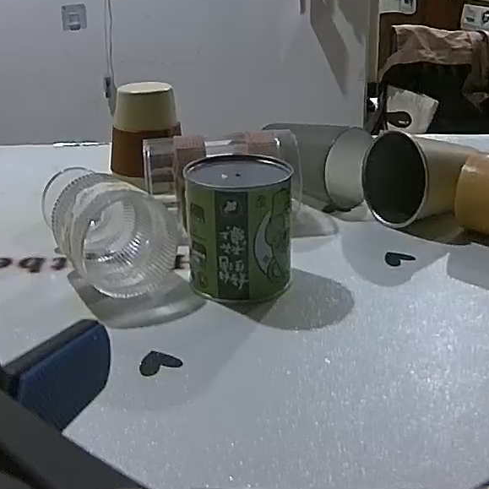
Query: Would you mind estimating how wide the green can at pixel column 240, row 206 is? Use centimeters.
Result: 6.8 centimeters
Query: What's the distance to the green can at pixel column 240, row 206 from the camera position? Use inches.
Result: 15.5 inches
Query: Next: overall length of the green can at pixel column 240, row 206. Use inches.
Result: 3.9 inches
